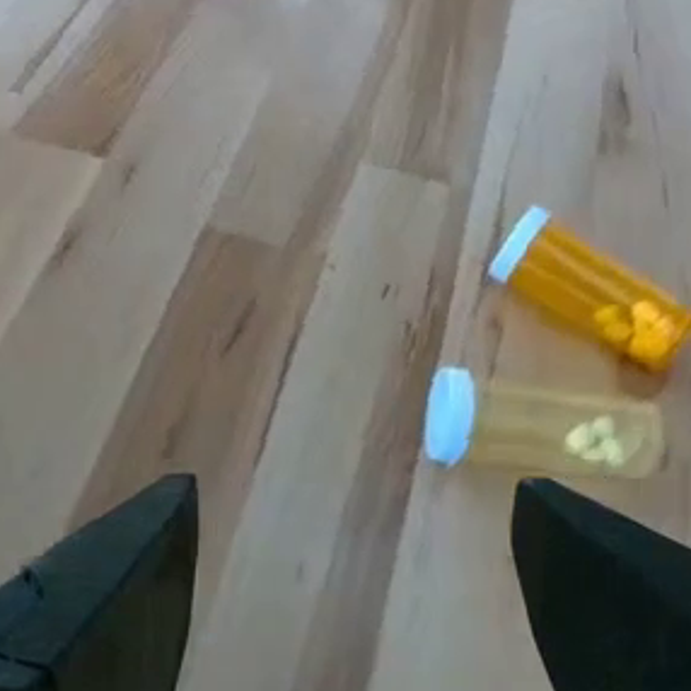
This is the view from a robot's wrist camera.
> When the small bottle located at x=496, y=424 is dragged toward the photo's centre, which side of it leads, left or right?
Left
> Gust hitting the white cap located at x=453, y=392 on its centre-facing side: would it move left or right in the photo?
Right
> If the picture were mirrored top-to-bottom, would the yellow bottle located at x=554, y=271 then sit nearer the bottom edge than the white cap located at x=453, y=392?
Yes
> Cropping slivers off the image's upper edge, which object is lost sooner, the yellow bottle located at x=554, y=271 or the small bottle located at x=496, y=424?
The yellow bottle
